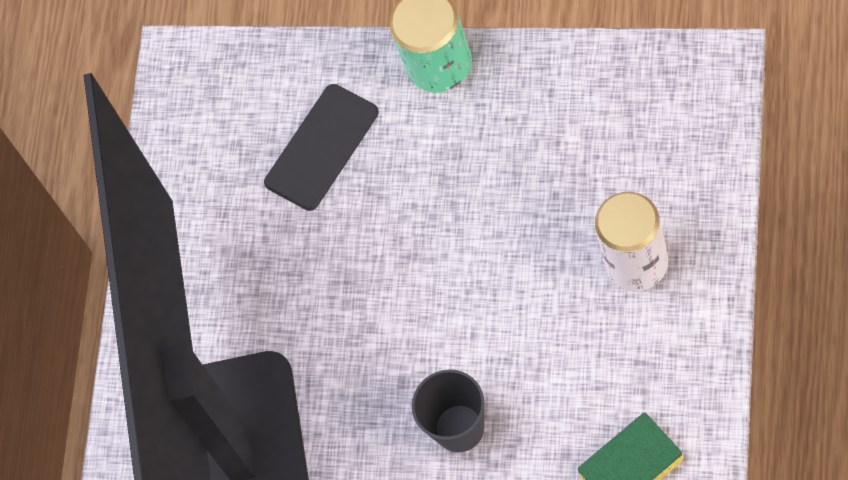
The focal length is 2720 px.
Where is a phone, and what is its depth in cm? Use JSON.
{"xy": [321, 147], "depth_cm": 296.9}
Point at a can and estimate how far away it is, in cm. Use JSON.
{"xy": [631, 241], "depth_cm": 274.7}
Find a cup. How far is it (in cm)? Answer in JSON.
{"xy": [450, 409], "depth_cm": 283.6}
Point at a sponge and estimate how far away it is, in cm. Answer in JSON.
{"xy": [634, 454], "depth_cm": 276.5}
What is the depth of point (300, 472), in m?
2.831
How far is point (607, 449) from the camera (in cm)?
277.2
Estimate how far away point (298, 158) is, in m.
2.968
